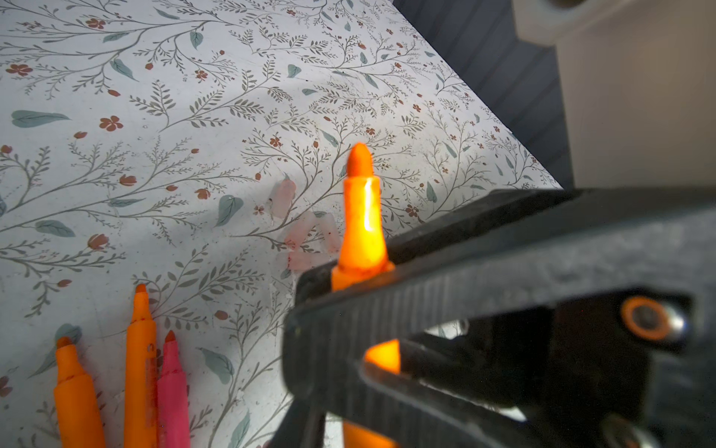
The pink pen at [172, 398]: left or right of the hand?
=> left
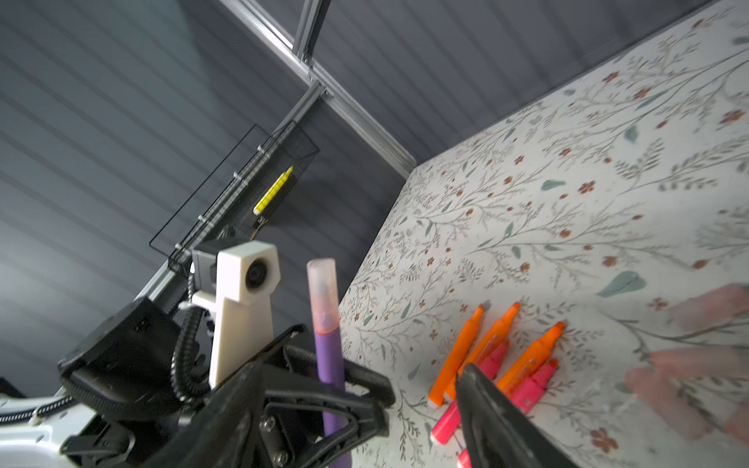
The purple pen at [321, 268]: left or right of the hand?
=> left
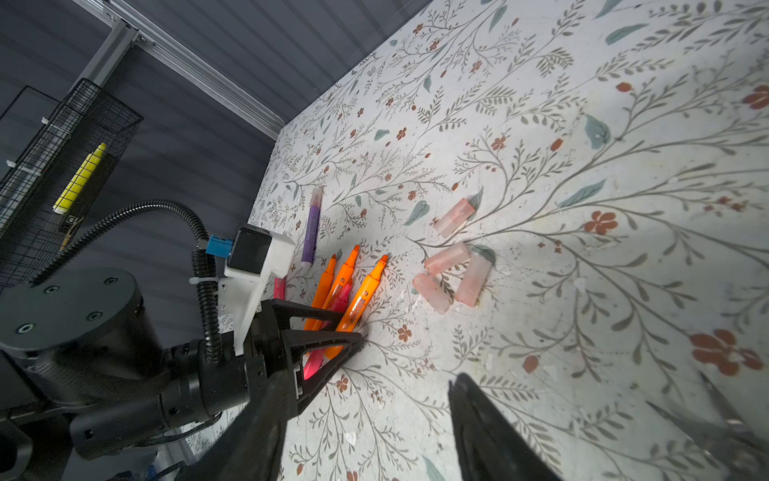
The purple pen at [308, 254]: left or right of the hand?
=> left
